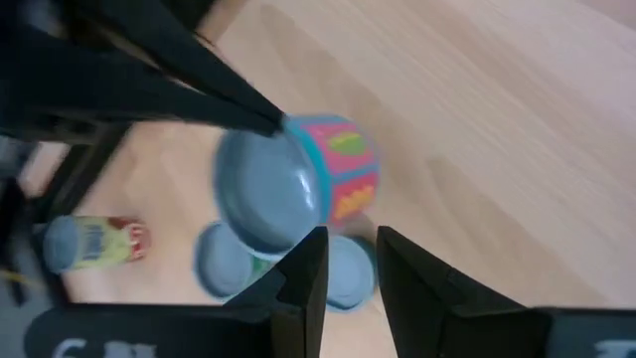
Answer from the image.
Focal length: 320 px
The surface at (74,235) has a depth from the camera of 0.36 m.
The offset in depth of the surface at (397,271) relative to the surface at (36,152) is -0.49 m.
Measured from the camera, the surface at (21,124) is 0.09 m away.
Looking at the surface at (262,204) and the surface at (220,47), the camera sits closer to the surface at (262,204).
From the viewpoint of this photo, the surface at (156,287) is 0.41 m away.
